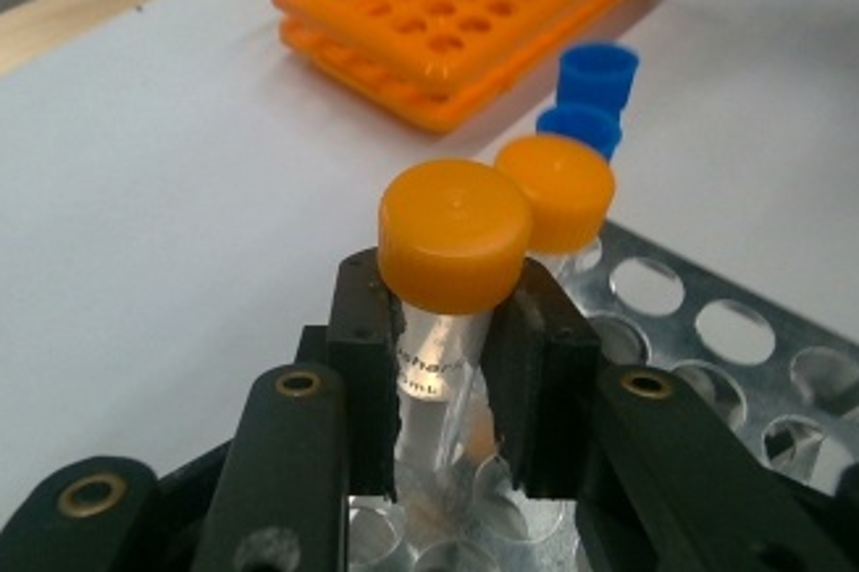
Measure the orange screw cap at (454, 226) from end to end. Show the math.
Real span ≈ 2.1 cm
Endpoints: (454, 161), (454, 313)
Span in pixels = 313 - 161 = 152 px
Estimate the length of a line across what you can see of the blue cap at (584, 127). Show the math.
Real span ≈ 1.3 cm
Endpoints: (543, 110), (618, 141)
Span in pixels = √((618 - 543)² + (141 - 110)²) = 81 px
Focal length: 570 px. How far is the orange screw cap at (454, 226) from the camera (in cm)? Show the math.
Distance from the camera = focal length × real span / span in pixels = 570 × 2.1 / 152 = 7.9 cm
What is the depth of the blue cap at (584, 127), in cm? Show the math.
Distance from the camera = focal length × real span / span in pixels = 570 × 1.3 / 81 = 9.1 cm
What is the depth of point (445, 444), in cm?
10.1
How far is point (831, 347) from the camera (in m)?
0.143
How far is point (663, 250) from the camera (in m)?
0.161
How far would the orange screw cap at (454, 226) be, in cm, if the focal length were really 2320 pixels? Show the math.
Distance from the camera = focal length × real span / span in pixels = 2320 × 2.1 / 152 = 32.1 cm
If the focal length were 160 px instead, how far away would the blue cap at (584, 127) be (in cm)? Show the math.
Distance from the camera = focal length × real span / span in pixels = 160 × 1.3 / 81 = 2.6 cm
